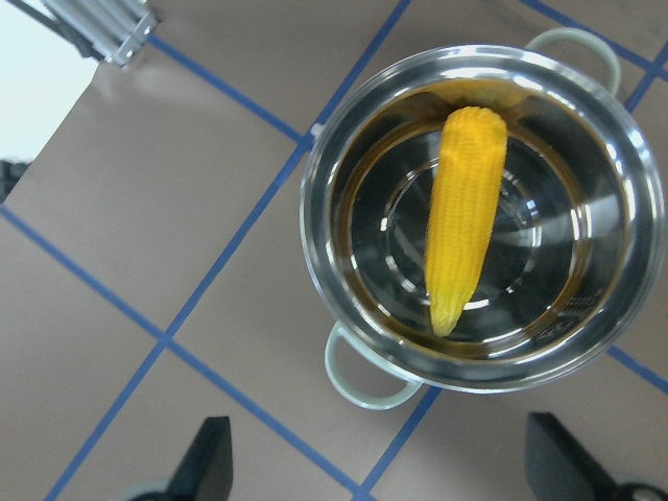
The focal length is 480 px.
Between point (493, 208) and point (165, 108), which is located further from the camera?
point (165, 108)

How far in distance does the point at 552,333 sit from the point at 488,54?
201 mm

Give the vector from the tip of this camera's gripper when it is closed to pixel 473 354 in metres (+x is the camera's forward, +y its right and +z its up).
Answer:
(0.180, 0.083, -0.015)

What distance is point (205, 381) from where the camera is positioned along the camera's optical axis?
469 millimetres

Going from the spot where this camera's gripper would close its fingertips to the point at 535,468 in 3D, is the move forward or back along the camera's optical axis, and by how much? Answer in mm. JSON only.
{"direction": "back", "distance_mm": 22}

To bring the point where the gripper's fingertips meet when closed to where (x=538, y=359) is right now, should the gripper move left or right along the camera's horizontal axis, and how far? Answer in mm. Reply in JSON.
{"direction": "right", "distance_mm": 120}

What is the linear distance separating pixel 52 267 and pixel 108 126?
6.24 inches

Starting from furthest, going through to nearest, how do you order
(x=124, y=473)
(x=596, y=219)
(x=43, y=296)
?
1. (x=43, y=296)
2. (x=124, y=473)
3. (x=596, y=219)

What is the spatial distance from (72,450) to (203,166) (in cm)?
31.1

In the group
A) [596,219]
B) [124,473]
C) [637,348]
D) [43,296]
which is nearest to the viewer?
[596,219]

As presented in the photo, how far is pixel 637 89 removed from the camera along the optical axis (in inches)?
17.76

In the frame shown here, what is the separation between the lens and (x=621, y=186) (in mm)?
330

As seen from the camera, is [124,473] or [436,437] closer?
[436,437]

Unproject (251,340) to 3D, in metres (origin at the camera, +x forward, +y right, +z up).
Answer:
(0.467, -0.085, -0.088)

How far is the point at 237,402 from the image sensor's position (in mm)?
463

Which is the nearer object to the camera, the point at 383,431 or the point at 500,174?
the point at 500,174

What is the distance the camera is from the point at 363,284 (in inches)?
15.37

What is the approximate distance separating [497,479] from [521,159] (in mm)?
281

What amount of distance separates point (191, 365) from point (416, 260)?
9.53 inches

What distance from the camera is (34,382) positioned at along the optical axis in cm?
48.9

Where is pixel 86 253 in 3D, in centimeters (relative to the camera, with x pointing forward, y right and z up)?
(49.8, -26.1, -0.3)

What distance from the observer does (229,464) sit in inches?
5.66

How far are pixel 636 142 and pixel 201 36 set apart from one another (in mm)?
419

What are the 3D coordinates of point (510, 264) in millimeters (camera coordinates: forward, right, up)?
(405, 145, -12)

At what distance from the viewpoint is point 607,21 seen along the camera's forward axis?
18.16 inches

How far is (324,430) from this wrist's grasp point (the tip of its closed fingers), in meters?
0.31

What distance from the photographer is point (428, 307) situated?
0.40 meters
